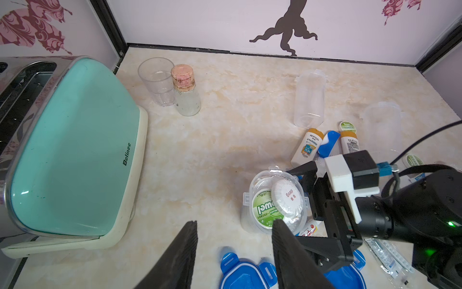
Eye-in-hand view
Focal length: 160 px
the white soap puck at (287,196) offset left or right of the jaws = Right: 7.1 centimetres
the green towel tub at (263,209) side-to-side offset from the fingertips = Right: 4.0 centimetres
fingertips to the blue toothbrush case at (330,142) = 41.5 centimetres
the white soap puck at (287,196) forward offset from the jaw tips along the approach axis = 9.3 centimetres
remaining gripper advance to the green towel tub at (263,209) = 8.6 centimetres
